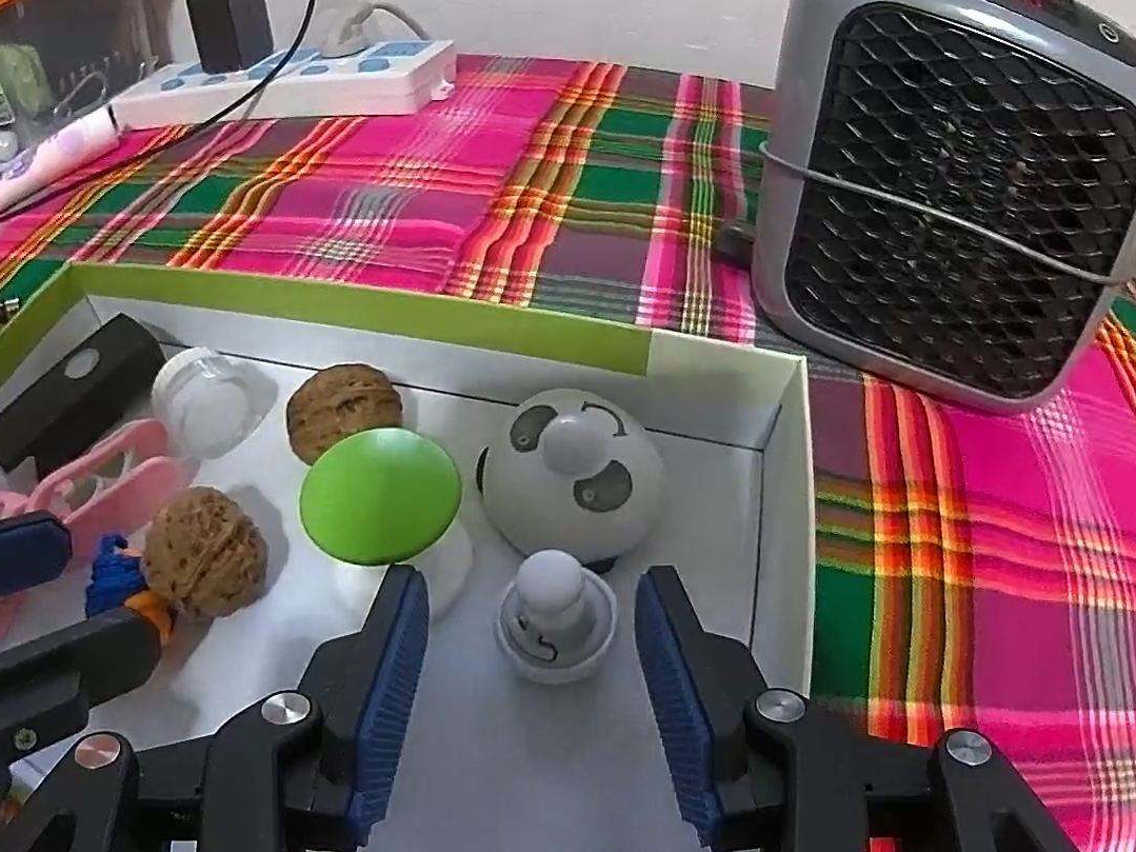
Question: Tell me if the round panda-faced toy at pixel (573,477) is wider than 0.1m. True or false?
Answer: false

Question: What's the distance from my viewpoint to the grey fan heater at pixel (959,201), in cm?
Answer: 13.3cm

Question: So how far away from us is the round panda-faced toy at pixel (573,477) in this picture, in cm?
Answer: 14.1cm

